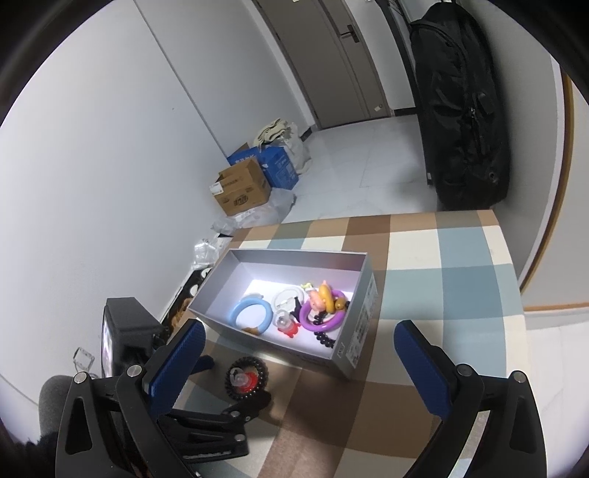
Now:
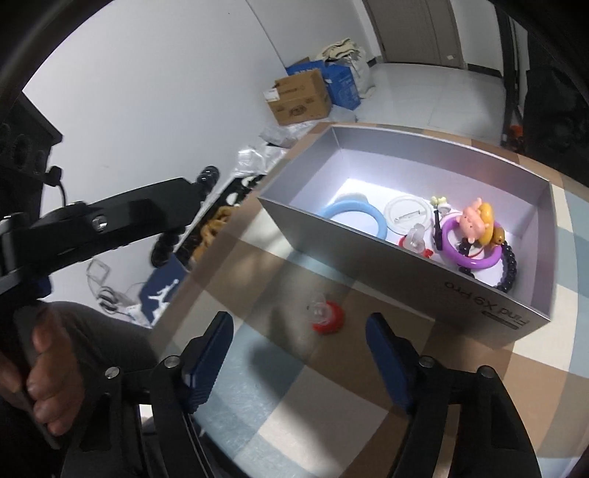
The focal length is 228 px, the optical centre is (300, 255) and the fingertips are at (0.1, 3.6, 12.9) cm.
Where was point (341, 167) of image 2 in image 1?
[245, 274]
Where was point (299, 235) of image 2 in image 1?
[219, 329]
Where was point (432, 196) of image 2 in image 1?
[301, 284]
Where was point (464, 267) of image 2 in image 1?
[317, 331]
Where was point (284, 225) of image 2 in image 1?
[207, 323]
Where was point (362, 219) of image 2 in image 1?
[257, 310]
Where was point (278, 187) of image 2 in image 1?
[198, 301]
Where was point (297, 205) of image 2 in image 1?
[211, 313]
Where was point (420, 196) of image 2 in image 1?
[297, 284]
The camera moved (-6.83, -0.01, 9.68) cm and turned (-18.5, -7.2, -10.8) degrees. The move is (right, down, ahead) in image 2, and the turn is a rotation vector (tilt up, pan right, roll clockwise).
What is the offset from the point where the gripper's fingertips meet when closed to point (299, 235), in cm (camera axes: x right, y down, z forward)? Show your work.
Match in image 1: (219, 329)
Lens distortion: too large to triangulate
Depth by eye ≈ 15.1 cm
Right of the camera = (x − centre x) × depth ÷ focal length = (299 − 300) × 15.1 ÷ 228 = -0.1 cm
Down from the camera = (y − centre y) × depth ÷ focal length = (235 − 255) × 15.1 ÷ 228 = -1.3 cm
Offset = (right, down, depth) − fingertips = (-0.1, -1.3, 15.1) − (0.1, 3.6, 12.9) = (-0.2, -4.9, 2.2) cm
Between the fingers? no
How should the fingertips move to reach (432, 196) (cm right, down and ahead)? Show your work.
Match in image 1: (301, 284)
Lens distortion: too large to triangulate
Depth by eye ≈ 15.6 cm
Right of the camera ≈ 10.6 cm
Down from the camera ≈ -4.8 cm
Offset = (right, down, depth) − fingertips = (10.6, -4.8, 15.6) − (0.1, 3.6, 12.9) = (10.5, -8.4, 2.7) cm
Between the fingers? no
